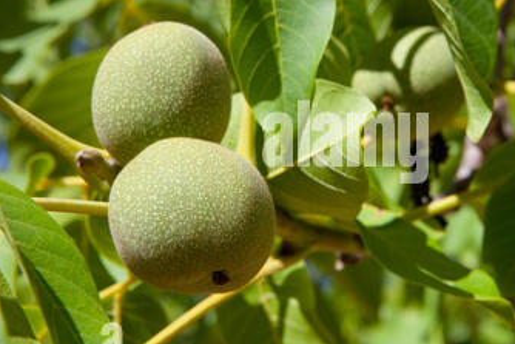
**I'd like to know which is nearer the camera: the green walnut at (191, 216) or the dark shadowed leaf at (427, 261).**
the green walnut

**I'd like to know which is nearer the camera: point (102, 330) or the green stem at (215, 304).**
point (102, 330)

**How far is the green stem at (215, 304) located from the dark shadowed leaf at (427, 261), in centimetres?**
7.0 centimetres

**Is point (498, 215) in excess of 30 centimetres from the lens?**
yes

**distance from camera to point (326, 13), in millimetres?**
368 millimetres

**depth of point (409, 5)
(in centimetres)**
45.9 centimetres

